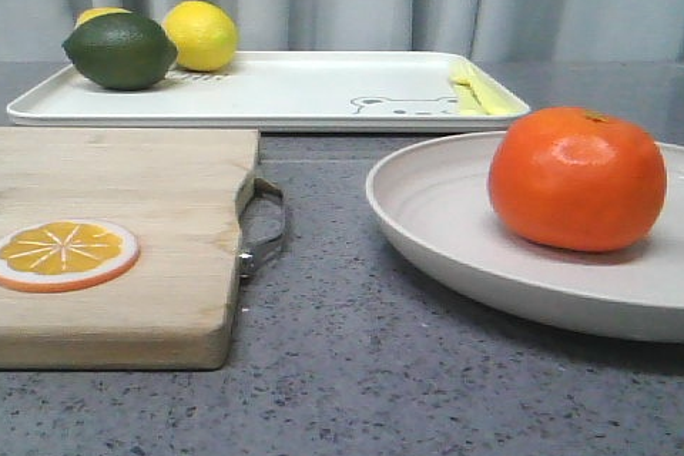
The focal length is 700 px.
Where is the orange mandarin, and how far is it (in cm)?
(565, 177), 28.0 cm
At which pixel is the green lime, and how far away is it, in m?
(117, 52), 0.572 m
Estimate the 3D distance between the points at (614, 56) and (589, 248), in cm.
59.9
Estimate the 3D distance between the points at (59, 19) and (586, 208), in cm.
62.3
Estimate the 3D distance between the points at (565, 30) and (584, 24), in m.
0.022
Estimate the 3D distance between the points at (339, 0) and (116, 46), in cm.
28.7
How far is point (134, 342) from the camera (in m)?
0.227
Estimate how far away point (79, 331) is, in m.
0.226
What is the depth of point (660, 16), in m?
0.759
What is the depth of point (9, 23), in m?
0.734
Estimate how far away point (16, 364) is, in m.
0.230
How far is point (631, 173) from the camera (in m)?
0.277
